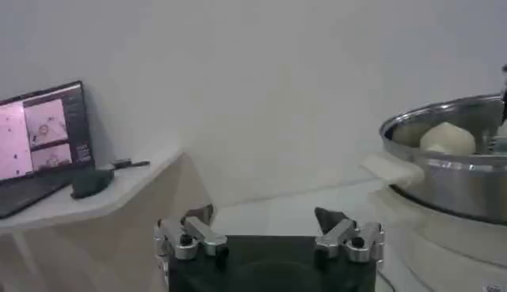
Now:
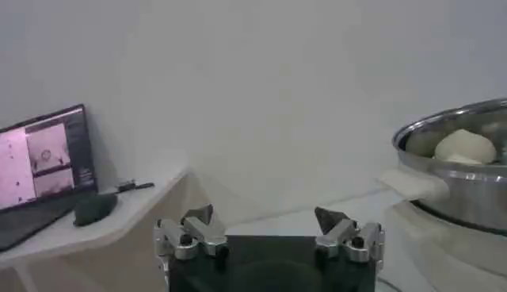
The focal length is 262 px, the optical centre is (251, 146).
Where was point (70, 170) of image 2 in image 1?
[67, 145]
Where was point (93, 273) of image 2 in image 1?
[89, 246]
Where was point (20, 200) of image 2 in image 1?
[18, 173]
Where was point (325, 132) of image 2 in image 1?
[318, 120]
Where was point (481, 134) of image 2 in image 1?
[463, 128]
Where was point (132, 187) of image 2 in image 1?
[128, 165]
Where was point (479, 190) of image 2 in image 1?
[453, 177]
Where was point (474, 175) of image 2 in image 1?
[449, 163]
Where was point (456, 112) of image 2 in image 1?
[441, 106]
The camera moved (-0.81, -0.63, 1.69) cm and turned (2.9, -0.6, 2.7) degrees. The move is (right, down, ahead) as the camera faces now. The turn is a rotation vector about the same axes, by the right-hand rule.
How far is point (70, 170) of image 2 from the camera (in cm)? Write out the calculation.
Match in image 1: (67, 145)
Lens distortion: small
Corrected for the turn = (67, 145) rotated by (-2.9, 0.6, -2.7) degrees = (71, 167)
Parallax in y = 167 − 170 = -3 px, too small to triangulate
Depth by eye ≈ 72.5 cm
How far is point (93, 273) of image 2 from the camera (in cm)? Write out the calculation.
Match in image 1: (89, 246)
Lens distortion: small
Corrected for the turn = (89, 246) rotated by (-2.9, 0.6, -2.7) degrees = (95, 268)
Parallax in y = 268 − 273 = -5 px, too small to triangulate
Depth by eye ≈ 87.1 cm
